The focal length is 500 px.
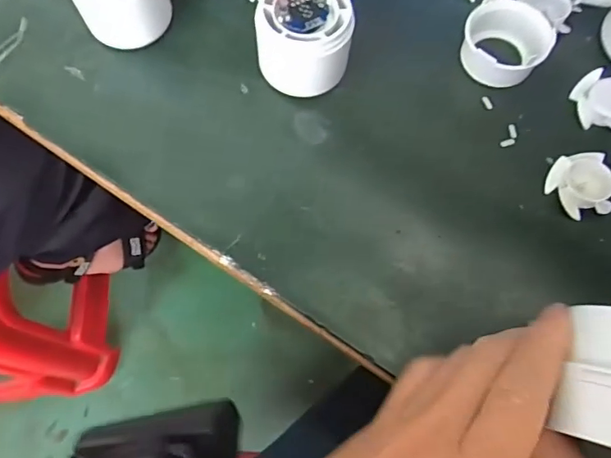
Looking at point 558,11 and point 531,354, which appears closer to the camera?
point 531,354

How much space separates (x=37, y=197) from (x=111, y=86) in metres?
0.235

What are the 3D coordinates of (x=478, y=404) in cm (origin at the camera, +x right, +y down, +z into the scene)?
(6.2, 6.2, 17.9)

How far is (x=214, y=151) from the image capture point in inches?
12.67

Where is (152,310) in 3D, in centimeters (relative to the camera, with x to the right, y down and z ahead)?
(-30.9, 16.3, 100.6)

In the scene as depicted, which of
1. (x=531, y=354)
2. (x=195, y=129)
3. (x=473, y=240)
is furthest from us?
(x=195, y=129)

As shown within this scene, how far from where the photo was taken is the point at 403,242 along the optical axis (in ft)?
0.976

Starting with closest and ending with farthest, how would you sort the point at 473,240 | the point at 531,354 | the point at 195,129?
the point at 531,354 < the point at 473,240 < the point at 195,129

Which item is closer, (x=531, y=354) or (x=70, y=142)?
(x=531, y=354)

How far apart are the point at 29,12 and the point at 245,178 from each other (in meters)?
0.207

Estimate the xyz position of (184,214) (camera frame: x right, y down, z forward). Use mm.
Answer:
(-75, -9, 312)

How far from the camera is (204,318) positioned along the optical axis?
0.949 m

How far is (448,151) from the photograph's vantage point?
32.1cm

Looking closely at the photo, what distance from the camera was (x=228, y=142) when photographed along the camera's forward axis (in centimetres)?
32.3

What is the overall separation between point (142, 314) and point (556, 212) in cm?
87.3

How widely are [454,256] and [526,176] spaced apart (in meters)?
0.071

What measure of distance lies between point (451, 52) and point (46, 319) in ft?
3.251

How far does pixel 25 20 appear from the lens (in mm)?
356

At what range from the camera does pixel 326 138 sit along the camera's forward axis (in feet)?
1.057

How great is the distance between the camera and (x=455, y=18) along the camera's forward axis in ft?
1.154

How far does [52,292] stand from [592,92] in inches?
40.55

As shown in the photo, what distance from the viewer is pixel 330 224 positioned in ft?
1.003
